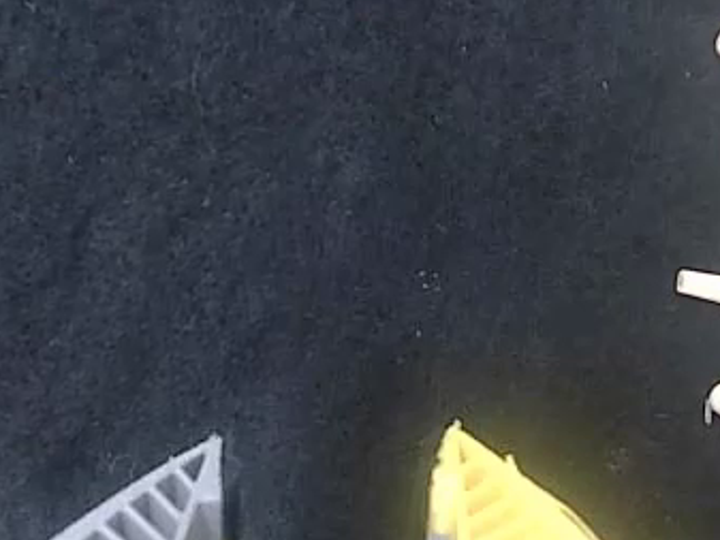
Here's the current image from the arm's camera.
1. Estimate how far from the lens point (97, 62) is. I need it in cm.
16.4
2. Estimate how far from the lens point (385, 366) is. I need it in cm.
16.1
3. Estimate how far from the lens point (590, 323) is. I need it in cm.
16.4
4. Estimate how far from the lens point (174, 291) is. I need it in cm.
16.1
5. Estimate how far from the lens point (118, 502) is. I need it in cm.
11.2
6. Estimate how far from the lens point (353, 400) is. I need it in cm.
16.0
